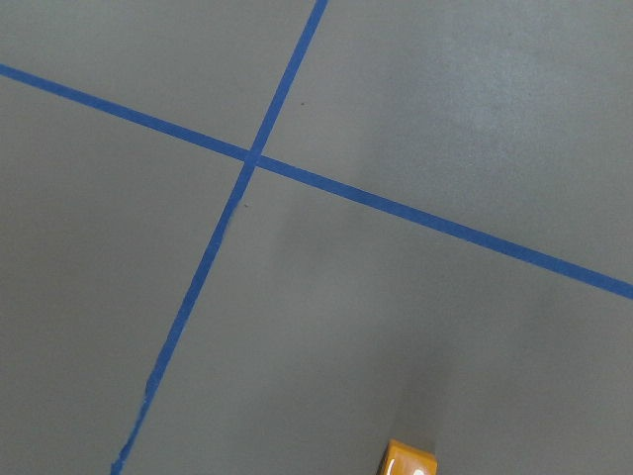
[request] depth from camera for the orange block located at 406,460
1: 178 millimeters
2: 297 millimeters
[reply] 2
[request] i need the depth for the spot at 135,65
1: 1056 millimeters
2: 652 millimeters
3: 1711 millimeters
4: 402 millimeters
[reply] 4
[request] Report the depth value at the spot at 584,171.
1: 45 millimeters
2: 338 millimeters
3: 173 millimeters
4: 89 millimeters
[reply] 2
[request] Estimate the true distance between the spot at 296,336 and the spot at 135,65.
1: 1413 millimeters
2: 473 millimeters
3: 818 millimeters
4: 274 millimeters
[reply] 4
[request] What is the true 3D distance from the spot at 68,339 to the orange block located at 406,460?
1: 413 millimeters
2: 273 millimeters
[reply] 2
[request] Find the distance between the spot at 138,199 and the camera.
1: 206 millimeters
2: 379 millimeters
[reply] 2
